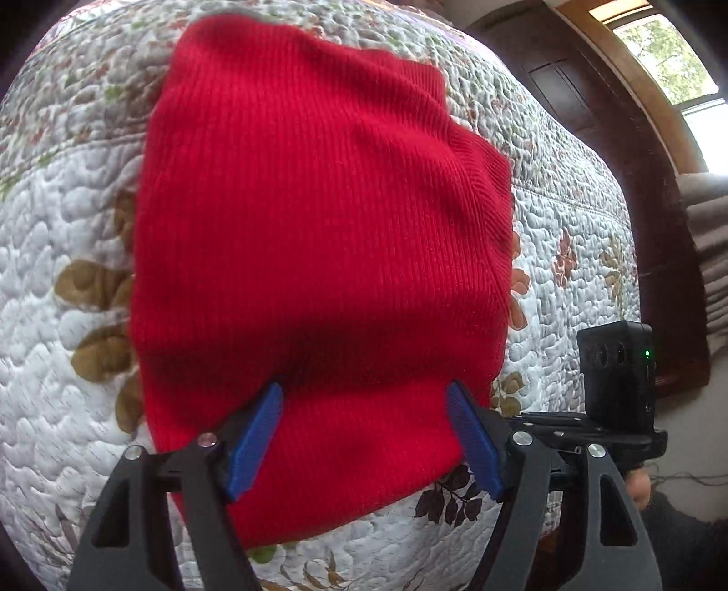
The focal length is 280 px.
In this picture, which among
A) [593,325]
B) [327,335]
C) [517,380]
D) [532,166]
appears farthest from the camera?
[593,325]

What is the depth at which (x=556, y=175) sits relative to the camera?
0.30 m

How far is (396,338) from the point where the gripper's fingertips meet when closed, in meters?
0.03

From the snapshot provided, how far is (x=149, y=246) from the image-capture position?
8.2 centimetres

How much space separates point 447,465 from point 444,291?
4.34 inches

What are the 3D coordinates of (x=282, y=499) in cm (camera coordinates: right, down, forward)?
(-4.0, 9.4, 10.9)

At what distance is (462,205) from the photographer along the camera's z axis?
15.2 cm

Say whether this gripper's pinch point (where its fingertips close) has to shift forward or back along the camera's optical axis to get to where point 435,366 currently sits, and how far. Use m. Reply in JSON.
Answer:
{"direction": "forward", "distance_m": 0.027}

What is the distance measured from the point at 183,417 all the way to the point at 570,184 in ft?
1.67

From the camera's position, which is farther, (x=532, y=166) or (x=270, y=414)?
(x=532, y=166)

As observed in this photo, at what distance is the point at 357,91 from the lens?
0.12 meters

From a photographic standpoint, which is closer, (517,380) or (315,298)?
(315,298)

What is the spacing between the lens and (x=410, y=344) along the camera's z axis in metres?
0.14

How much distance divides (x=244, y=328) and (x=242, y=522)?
0.331 ft

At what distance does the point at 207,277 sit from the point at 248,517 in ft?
0.38

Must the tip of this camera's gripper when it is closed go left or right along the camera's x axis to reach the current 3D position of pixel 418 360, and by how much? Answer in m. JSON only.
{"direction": "right", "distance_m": 0.030}

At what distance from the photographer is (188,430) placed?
0.320 feet

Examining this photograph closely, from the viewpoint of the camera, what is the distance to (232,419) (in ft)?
0.27

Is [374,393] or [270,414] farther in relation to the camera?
[374,393]

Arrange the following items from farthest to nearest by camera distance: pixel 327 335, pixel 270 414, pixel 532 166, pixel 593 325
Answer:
pixel 593 325, pixel 532 166, pixel 327 335, pixel 270 414

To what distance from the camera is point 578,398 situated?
12.85 inches

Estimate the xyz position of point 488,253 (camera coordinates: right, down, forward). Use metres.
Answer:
(0.080, -0.035, 0.165)

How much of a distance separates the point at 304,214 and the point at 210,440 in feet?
0.30

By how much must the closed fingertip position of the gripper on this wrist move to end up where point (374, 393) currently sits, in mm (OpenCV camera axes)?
(6, 10, 12)

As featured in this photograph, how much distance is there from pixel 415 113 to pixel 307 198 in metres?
0.11

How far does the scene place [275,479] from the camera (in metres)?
0.11

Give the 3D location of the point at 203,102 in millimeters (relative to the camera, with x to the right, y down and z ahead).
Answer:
(-69, -88, 79)
